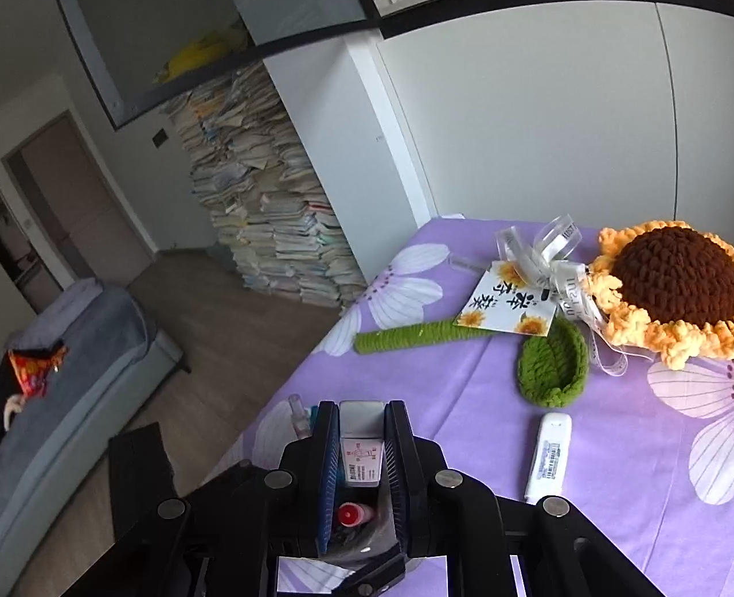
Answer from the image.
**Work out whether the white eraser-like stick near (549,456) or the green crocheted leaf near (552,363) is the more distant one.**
The green crocheted leaf.

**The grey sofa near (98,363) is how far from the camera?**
109.1 centimeters.

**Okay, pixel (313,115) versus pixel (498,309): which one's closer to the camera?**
Pixel (498,309).

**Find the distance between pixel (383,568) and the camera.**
14.0 centimeters.

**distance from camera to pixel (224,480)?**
18.9 centimeters.

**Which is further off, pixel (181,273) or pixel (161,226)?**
Pixel (161,226).

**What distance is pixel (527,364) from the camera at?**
27.6 centimeters.

